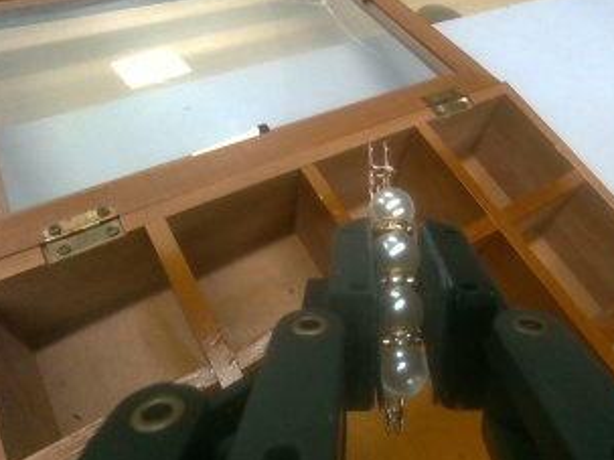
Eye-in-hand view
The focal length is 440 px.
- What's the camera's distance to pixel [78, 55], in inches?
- 10.4 inches.
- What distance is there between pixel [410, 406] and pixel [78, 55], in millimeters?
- 260 millimeters.
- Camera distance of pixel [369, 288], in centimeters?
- 7.7 centimeters.
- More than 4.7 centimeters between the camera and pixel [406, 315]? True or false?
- True.
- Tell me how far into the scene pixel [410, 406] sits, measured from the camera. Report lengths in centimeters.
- 19.0 centimeters.
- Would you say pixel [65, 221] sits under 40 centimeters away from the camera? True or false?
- True.
